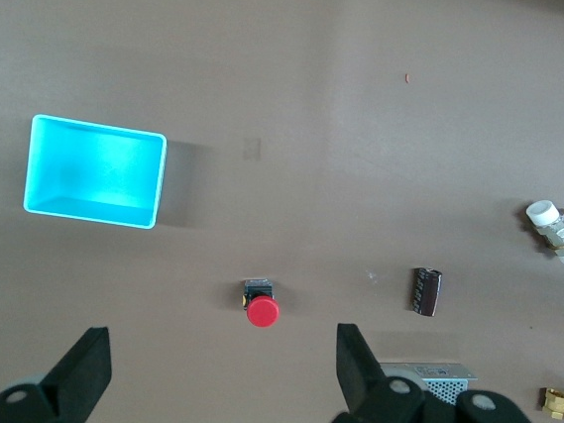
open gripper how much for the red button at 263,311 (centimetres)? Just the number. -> 3.8
